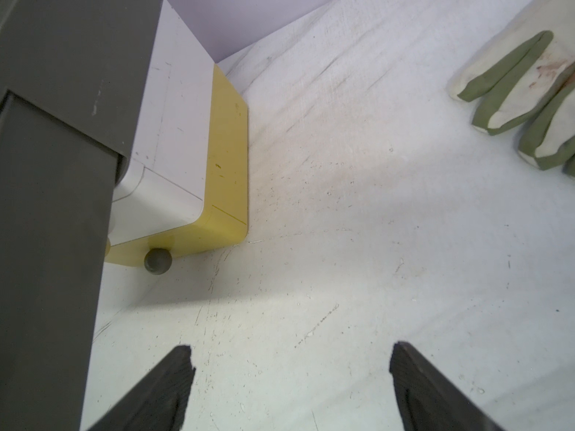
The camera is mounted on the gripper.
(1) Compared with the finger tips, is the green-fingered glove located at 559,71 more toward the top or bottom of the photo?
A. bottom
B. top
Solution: B
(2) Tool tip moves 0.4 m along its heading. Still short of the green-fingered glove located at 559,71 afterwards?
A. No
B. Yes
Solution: A
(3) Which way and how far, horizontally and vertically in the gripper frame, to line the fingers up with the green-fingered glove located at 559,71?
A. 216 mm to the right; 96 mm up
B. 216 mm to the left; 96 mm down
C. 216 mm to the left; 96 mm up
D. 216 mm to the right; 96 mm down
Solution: A
